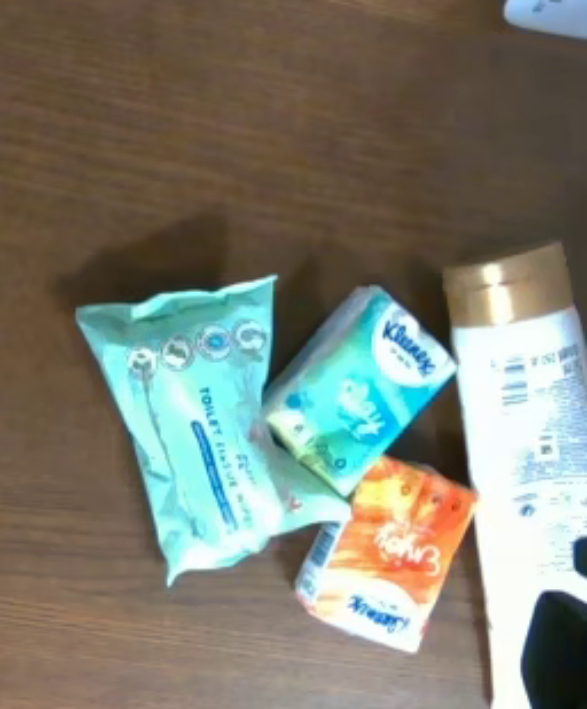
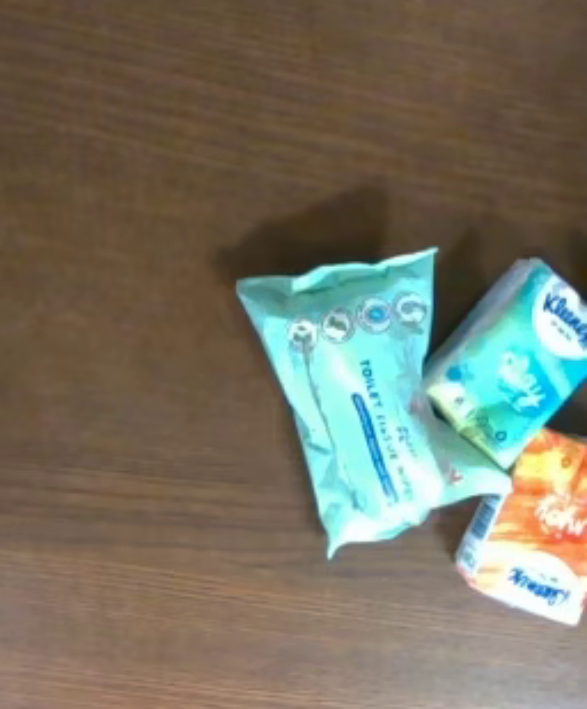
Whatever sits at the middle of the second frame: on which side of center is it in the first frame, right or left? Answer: left
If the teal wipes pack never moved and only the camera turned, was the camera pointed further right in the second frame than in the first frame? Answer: no
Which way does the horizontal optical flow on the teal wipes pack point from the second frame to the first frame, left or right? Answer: left
